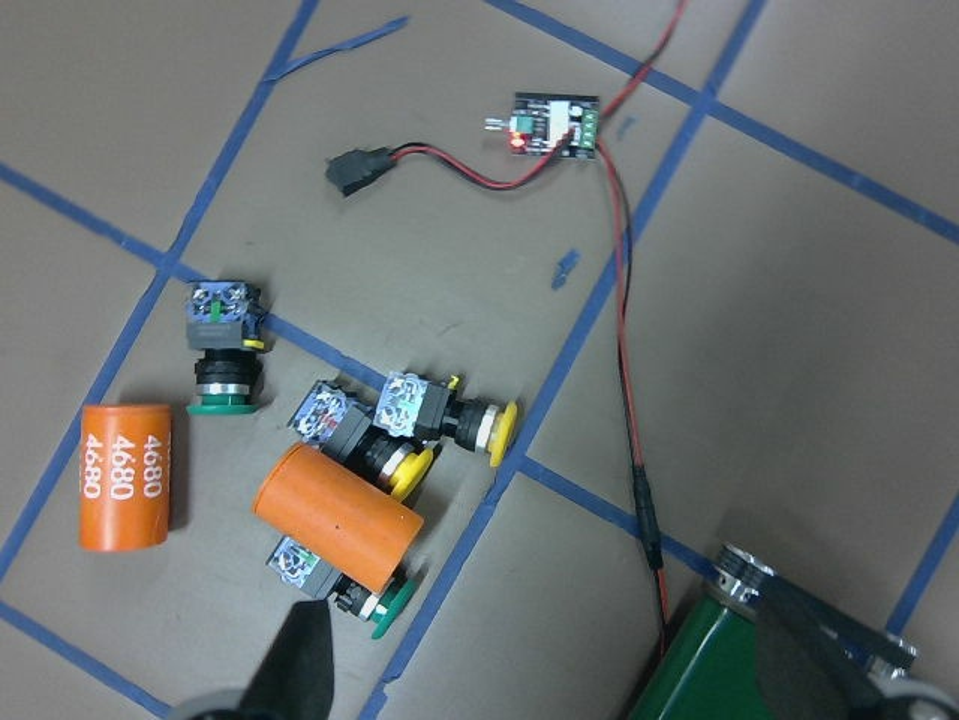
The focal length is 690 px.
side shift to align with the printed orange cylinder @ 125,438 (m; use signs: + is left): 0.212
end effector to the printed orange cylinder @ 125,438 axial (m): 0.222
